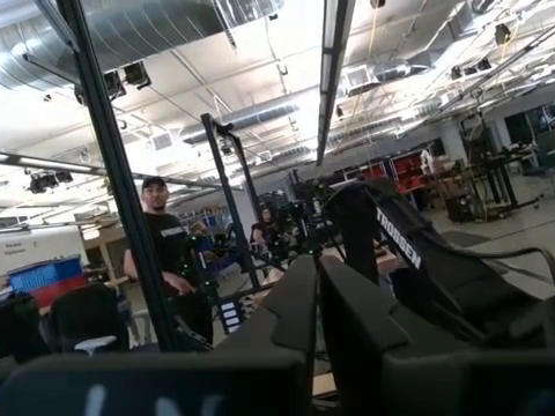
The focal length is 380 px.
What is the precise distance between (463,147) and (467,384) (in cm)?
610.8

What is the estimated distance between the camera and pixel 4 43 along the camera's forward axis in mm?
2322

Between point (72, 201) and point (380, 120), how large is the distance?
456.9 centimetres

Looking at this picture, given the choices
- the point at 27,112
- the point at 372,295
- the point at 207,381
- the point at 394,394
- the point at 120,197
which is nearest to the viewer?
the point at 207,381

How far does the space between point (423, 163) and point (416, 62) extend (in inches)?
55.97

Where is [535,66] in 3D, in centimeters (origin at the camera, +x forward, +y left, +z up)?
(518.6, -369.5, 202.2)

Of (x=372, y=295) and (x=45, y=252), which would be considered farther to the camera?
(x=45, y=252)

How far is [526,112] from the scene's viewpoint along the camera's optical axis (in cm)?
525.3

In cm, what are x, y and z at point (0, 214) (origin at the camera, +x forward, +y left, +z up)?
(510.4, 375.3, -8.7)

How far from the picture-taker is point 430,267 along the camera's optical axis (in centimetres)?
39.3

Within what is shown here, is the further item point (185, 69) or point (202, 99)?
point (202, 99)

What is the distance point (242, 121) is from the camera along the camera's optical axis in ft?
16.731

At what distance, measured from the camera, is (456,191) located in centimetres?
544.4

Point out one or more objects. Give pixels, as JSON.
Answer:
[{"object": "person", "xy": [167, 247]}]

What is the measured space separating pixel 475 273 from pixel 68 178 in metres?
5.806

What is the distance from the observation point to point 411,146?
5455mm

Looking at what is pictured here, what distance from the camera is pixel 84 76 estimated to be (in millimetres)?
715

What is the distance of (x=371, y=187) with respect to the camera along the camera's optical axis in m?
0.500
